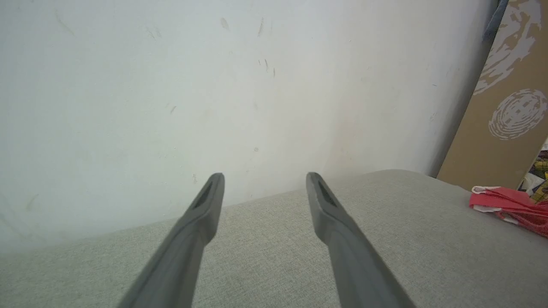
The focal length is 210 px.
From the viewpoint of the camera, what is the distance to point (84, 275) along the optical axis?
0.195 metres

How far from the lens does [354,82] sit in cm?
51.9

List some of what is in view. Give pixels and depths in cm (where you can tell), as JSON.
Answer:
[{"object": "white wall", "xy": [214, 86], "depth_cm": 35.4}, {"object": "garment", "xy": [509, 205]}]

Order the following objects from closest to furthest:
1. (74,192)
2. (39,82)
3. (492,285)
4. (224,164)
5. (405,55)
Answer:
(492,285) < (39,82) < (74,192) < (224,164) < (405,55)

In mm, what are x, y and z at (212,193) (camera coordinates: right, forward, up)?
(-25, 87, -19)

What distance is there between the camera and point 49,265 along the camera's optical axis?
0.204 meters

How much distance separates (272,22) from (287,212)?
0.321 m

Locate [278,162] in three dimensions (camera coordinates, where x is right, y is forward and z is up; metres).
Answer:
(0.013, 0.481, -0.034)

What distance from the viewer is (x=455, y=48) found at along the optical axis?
2.327 ft

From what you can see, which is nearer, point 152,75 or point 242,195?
point 152,75

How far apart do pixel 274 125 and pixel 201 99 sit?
0.513 ft

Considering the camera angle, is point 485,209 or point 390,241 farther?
point 485,209

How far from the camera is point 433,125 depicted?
0.817m

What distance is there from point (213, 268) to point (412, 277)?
199 millimetres

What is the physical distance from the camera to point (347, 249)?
6.6 centimetres

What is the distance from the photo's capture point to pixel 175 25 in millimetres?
298

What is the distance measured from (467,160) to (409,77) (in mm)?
514

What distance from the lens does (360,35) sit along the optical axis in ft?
1.569
